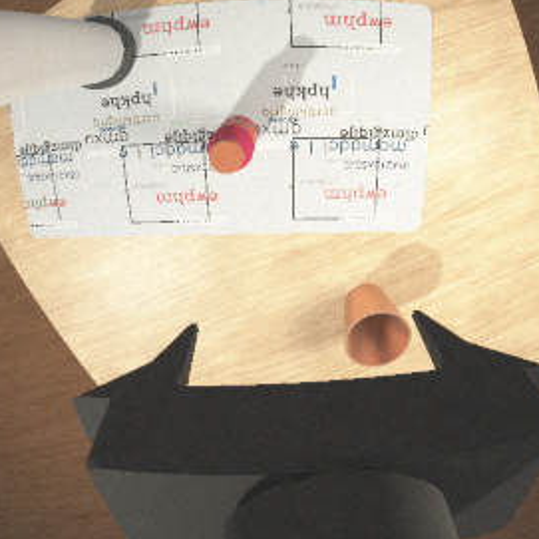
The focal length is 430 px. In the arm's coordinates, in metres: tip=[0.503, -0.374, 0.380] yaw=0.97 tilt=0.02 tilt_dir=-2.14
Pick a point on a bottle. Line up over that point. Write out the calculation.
Bottle: at (229, 150)
Going straight down, the gripper lands at: (284, 141)
Error right in the picture ≈ -0.050 m
Error up in the picture ≈ 0.019 m (measured in the arm's xy plane; from this camera angle, the point appears below the landing spot)
Picture right, in the arm's axes = (cos(yaw), sin(yaw)) = (cos(0.97), sin(0.97)) = (0.565, 0.825)
Picture up, in the arm's axes = (-sin(yaw), cos(yaw)) = (-0.825, 0.565)
Move = error right × picture right + error up × picture up = -0.050 × (0.565, 0.825) + 0.019 × (-0.825, 0.565) = (-0.044, -0.031) m
Goal = tip + move = (0.503, -0.374) + (-0.044, -0.031) = (0.459, -0.405) m
Distance to move = √((-0.044)² + (-0.031)²) = 0.054 m
Lined up already (within 0.02 m)? 0.054 ≥ 0.02, so no
